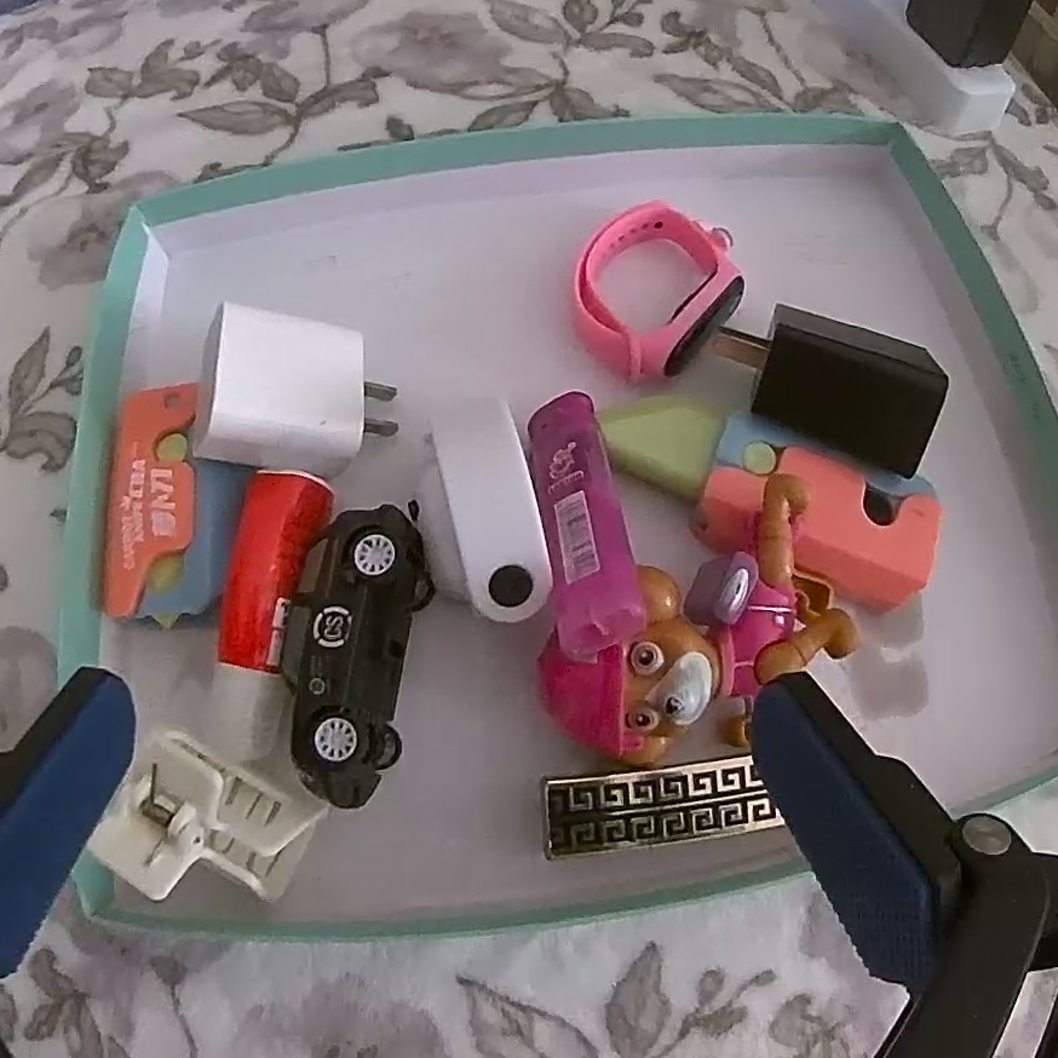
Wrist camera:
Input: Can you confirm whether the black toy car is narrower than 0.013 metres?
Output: No
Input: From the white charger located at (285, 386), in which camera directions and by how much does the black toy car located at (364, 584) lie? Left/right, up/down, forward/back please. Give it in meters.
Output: 0.023 metres right, 0.048 metres down and 0.021 metres back
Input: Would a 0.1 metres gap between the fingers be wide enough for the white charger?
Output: Yes
